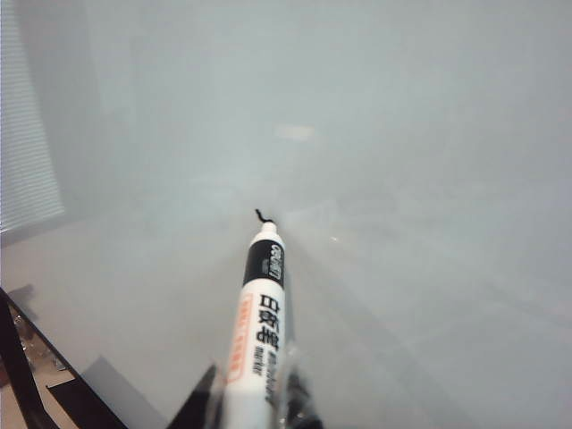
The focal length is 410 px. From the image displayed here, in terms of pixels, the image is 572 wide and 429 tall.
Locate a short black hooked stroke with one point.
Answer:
(260,215)

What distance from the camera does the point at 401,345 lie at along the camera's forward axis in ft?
0.55

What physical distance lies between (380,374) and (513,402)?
0.05 m

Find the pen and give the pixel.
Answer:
(257, 340)

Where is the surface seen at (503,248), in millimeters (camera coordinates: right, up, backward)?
(70, -11, -134)

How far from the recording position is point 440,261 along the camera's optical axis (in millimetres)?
148

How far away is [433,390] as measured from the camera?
0.16 meters

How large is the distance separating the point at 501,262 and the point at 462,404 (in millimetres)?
62

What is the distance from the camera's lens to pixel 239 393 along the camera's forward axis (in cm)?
8.6

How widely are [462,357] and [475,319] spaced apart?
0.02 m

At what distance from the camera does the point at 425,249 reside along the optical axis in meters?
0.15

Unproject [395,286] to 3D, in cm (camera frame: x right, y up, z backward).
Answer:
(4.2, -2.9, -16.3)

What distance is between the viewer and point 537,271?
0.13 m

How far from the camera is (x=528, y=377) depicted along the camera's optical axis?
13.9 cm

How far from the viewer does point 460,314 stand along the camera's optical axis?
0.488 feet

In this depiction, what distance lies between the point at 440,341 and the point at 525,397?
3.2 centimetres
